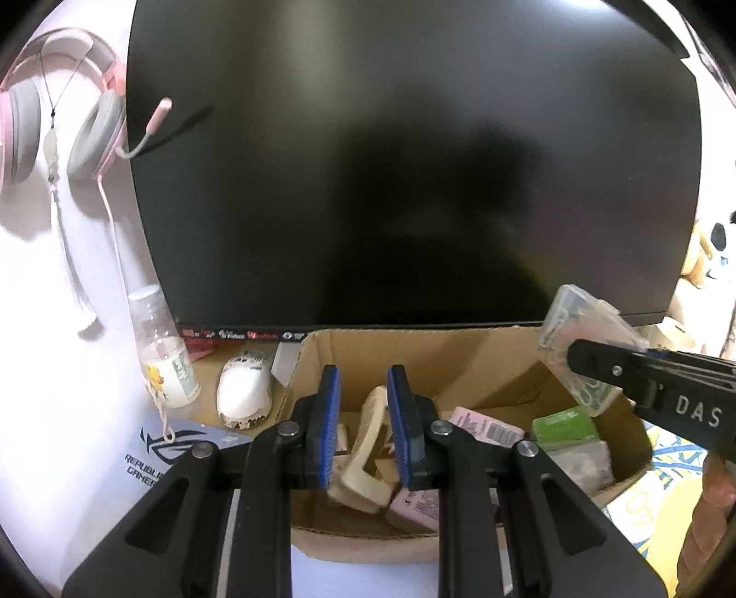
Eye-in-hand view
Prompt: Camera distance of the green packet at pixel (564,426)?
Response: The depth is 151 mm.

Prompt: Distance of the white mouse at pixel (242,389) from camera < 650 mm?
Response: yes

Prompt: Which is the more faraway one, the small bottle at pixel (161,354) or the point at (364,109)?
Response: Farther: the small bottle at pixel (161,354)

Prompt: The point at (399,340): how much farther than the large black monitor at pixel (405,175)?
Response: That's about 49 mm.

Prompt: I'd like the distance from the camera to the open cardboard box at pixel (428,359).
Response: I'd estimate 227 mm.

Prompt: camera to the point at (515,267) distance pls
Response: That's 200 mm.

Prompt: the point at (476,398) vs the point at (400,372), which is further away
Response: The point at (476,398) is the farther one.

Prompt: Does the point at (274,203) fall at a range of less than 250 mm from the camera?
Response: yes

